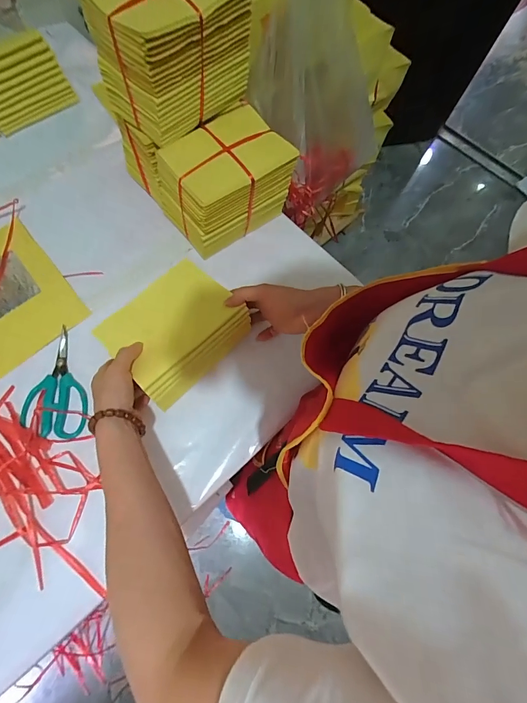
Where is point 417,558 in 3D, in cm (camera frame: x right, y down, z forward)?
(6.5, 8.8, 16.5)

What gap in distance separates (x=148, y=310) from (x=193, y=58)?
0.987ft

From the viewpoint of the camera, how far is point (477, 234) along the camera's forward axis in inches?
71.40

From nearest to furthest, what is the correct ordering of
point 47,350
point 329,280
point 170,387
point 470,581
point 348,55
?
point 470,581, point 170,387, point 47,350, point 329,280, point 348,55

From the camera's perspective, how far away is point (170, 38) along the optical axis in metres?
0.329

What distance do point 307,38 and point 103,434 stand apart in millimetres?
834

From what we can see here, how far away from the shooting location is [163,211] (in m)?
0.550

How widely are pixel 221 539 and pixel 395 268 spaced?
1.396 m

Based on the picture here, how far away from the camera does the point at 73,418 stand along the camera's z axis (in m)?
0.448

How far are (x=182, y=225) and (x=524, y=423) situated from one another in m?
0.482

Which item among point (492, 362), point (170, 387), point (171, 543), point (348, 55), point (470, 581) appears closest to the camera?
point (470, 581)

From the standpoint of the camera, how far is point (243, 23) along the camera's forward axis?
1.275 ft

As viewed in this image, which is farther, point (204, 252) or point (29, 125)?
point (29, 125)

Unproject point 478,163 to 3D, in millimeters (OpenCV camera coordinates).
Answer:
(1243, -1106, 2049)

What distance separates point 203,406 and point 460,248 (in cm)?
179.9

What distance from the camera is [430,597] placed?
0.154 meters

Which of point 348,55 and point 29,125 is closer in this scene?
point 29,125

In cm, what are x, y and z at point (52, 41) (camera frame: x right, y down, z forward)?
(-46.5, -68.3, 66.9)

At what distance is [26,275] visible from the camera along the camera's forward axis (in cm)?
49.6

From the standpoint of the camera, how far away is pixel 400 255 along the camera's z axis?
1727 millimetres

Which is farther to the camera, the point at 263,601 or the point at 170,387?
the point at 263,601

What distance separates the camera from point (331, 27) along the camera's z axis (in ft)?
2.190

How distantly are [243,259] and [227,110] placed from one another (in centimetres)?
21.7
